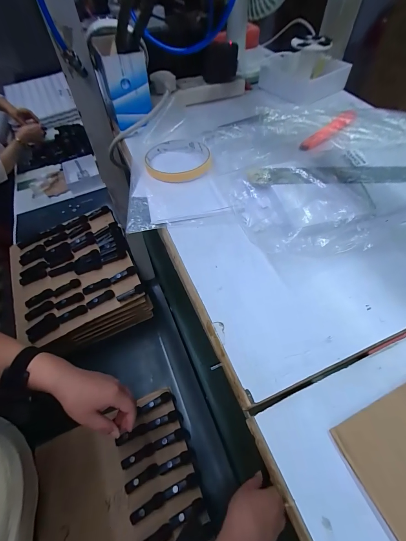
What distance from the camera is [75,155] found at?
1.096m

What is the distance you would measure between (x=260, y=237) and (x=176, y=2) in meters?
0.437

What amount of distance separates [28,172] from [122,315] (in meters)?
0.917

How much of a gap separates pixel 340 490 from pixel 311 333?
93 mm

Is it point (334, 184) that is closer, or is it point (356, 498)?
point (356, 498)

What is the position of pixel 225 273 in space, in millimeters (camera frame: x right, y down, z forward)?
(20, 3, 233)

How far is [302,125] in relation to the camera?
14.26 inches

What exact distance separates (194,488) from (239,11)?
797mm

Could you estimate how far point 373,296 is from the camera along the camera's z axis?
216mm

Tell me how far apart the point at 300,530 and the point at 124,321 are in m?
0.566

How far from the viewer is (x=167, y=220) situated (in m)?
0.268

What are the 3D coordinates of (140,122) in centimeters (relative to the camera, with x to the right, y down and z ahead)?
(-8.9, -21.2, 36.9)

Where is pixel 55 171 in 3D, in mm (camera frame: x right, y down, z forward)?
(-619, -416, 1081)

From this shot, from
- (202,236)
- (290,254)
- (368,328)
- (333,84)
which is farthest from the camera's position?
(333,84)

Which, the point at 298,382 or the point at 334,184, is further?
the point at 334,184

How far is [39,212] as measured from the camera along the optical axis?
0.978 meters

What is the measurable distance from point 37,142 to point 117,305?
3.650ft

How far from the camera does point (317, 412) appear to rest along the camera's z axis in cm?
17.2

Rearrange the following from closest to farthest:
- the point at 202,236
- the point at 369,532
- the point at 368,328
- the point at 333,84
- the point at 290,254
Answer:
the point at 369,532 → the point at 368,328 → the point at 290,254 → the point at 202,236 → the point at 333,84

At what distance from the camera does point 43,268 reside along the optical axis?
0.662 m

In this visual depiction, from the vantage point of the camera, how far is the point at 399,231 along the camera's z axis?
0.245 m

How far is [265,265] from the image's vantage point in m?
0.234

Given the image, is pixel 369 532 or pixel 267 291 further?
pixel 267 291
